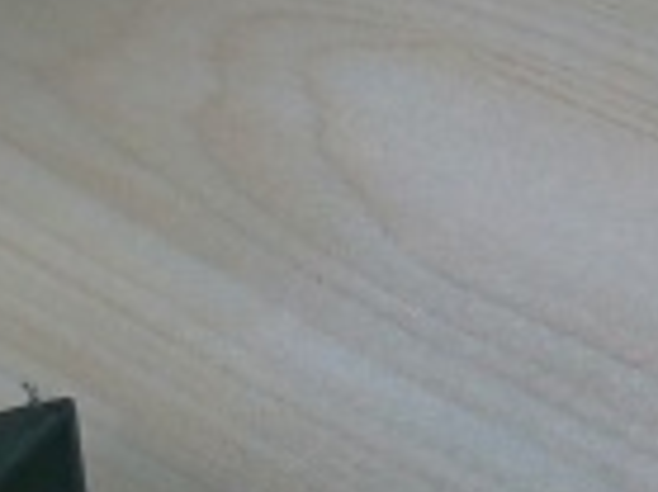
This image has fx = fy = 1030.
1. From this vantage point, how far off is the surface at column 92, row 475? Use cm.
The surface at column 92, row 475 appears at a camera distance of 10.8 cm.
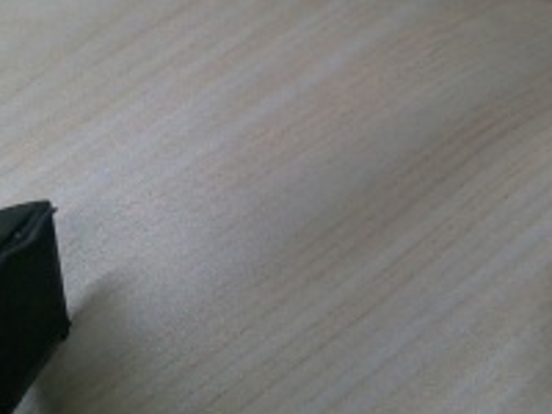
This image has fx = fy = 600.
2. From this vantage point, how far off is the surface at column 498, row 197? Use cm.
The surface at column 498, row 197 appears at a camera distance of 11.2 cm.
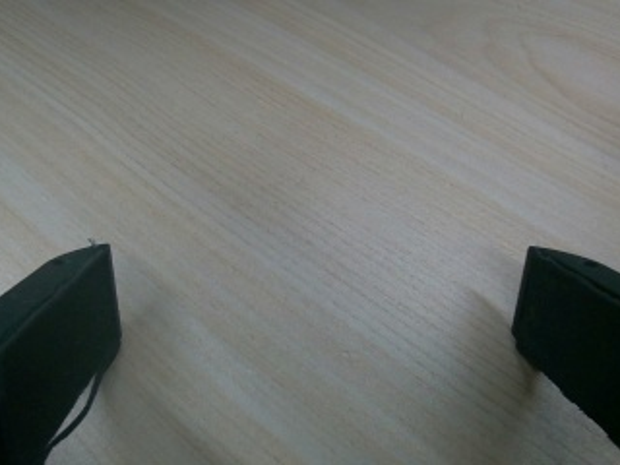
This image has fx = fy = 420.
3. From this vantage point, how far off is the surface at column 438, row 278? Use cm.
The surface at column 438, row 278 appears at a camera distance of 10.9 cm.
